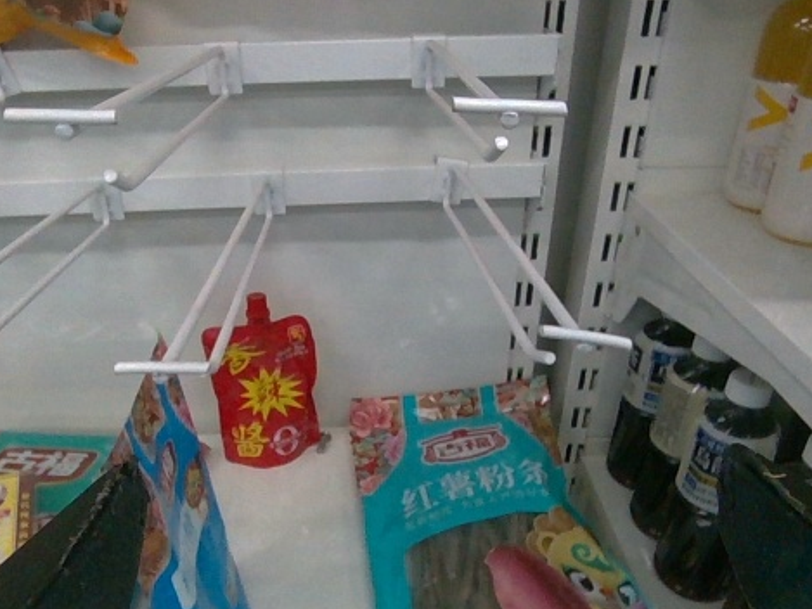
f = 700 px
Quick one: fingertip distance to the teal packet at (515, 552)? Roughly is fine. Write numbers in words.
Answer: forty-four centimetres
